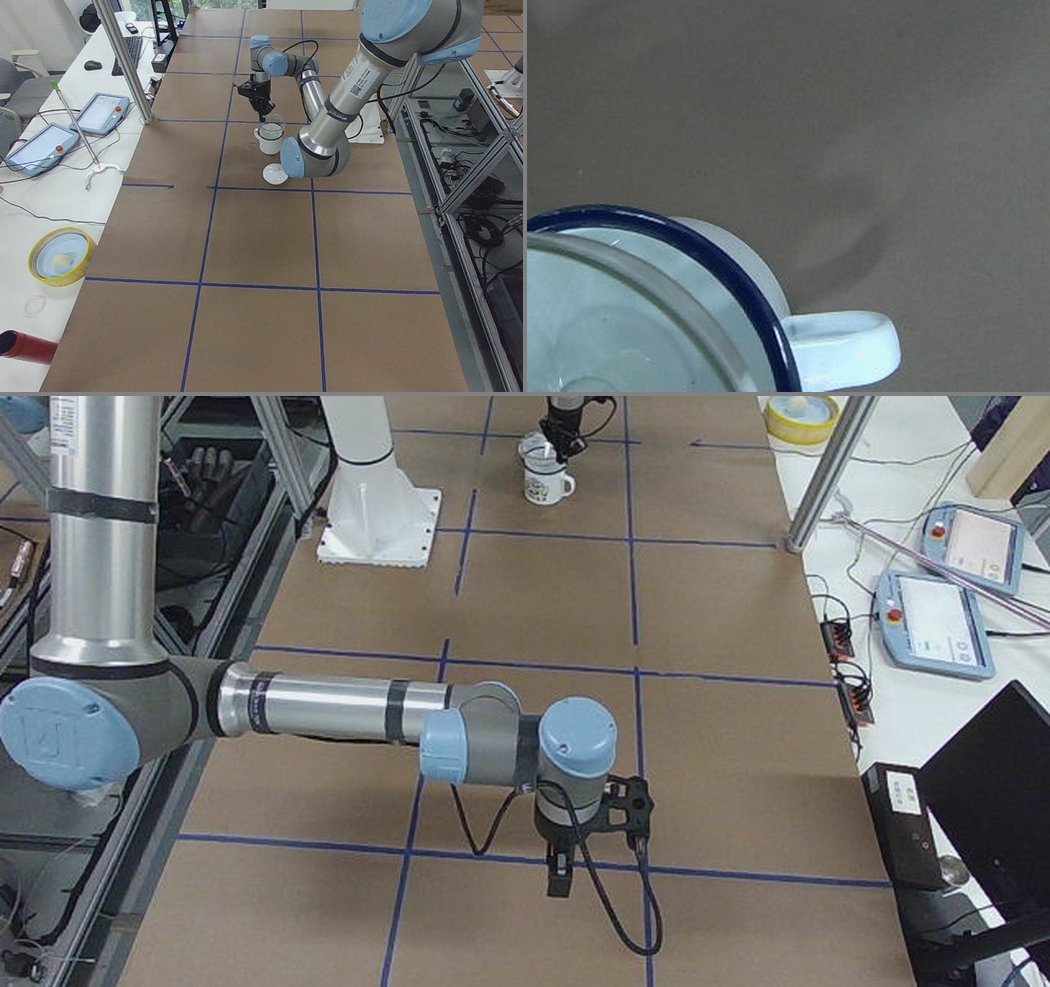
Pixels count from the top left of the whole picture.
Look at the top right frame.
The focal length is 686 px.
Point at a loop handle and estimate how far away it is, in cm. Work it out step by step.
Location: (844, 348)
Opposite edges: (838, 313), (851, 387)
Size in pixels = sqrt((851 - 838)^2 + (387 - 313)^2) = 75 px
Real size ≈ 2.4 cm
Distance = focal length * real size / size in pixels = 686 * 2.4 / 75 = 22.0 cm
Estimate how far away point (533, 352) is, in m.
0.192
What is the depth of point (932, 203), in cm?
26.7
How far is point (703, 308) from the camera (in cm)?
18.2
